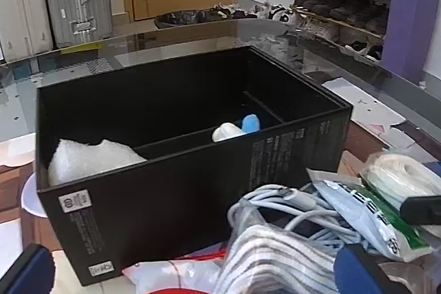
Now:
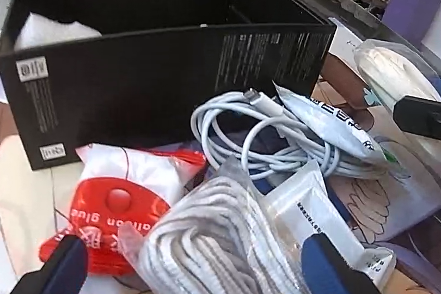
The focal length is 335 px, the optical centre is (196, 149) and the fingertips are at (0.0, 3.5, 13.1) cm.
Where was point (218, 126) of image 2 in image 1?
[255, 218]
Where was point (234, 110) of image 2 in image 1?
[269, 207]
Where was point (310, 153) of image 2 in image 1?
[343, 238]
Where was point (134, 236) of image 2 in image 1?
out of view
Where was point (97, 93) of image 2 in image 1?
[139, 213]
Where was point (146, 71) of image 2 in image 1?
[183, 187]
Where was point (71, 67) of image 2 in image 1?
[112, 194]
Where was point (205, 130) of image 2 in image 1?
[243, 223]
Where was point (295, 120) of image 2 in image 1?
[328, 208]
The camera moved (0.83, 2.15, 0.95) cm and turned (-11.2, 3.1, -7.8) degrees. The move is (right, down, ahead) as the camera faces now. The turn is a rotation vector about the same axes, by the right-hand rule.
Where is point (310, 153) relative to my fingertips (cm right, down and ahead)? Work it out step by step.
In image 1: (343, 238)
Lens distortion: too large to triangulate
Estimated depth ≈ 16.2 cm
Right of the camera ≈ 5.7 cm
Down from the camera ≈ 0.2 cm
From the fingertips = (right, down, depth) - fingertips = (5.7, 0.2, 16.2) - (0.0, 3.5, 13.1) = (5.7, -3.3, 3.1) cm
Between the fingers? no
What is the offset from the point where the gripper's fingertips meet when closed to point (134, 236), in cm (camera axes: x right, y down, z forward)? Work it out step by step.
In image 1: out of view, so can't triangulate
Estimated depth ≈ 12.5 cm
Right of the camera ≈ -2.4 cm
Down from the camera ≈ 3.4 cm
From the fingertips = (right, down, depth) - fingertips = (-2.4, 3.4, 12.5) - (0.0, 3.5, 13.1) = (-2.4, -0.1, -0.6) cm
Between the fingers? maybe
